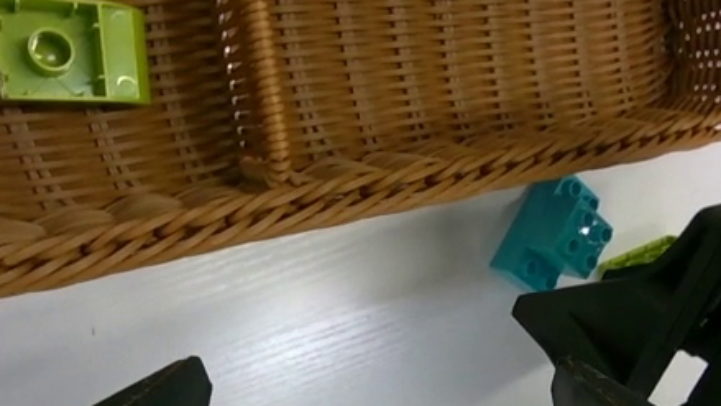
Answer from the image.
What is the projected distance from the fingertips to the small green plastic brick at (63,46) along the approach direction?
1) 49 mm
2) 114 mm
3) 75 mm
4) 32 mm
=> 2
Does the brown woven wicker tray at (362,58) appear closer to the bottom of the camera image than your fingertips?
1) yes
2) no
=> 2
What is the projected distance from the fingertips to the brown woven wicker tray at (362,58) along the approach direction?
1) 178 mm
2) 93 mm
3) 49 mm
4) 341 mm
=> 1
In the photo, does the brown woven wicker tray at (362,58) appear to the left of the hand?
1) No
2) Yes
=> 2
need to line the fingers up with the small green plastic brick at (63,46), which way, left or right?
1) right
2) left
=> 2
